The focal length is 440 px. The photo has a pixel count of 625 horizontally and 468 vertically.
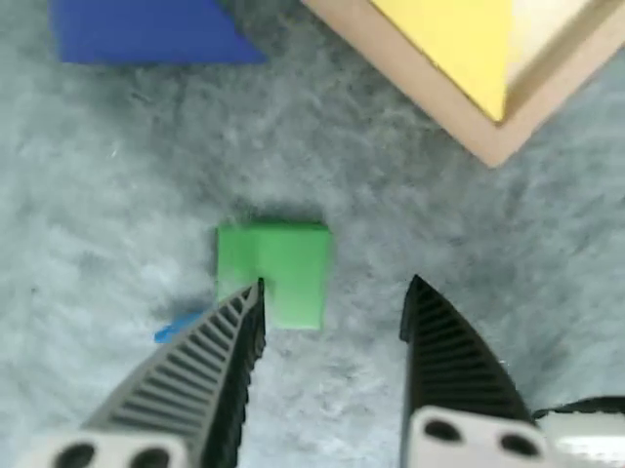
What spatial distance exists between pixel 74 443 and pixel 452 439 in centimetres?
6.1

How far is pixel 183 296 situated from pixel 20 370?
7.7 centimetres

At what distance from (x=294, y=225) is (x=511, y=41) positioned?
3.22 inches

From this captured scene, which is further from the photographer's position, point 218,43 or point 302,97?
point 302,97

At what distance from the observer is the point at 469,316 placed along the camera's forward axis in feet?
0.607

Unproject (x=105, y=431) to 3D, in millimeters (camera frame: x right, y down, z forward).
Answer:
(-33, 34, 74)

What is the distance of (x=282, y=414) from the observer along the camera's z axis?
8.06 inches

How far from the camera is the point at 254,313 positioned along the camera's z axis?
11.5 centimetres

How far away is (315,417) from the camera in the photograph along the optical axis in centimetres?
20.9

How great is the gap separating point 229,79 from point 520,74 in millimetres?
83

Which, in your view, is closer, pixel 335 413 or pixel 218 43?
pixel 218 43

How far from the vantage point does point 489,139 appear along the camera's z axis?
134mm

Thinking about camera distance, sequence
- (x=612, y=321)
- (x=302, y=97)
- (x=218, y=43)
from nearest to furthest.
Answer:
(x=218, y=43) < (x=302, y=97) < (x=612, y=321)

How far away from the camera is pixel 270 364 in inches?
7.29

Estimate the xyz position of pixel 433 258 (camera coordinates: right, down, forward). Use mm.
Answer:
(48, 11, 165)

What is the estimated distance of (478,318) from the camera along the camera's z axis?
18.6 centimetres

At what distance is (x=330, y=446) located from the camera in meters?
0.222

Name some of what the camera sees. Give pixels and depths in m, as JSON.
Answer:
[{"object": "tray", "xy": [488, 136], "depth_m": 0.134}, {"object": "green square", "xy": [274, 274], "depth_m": 0.150}]
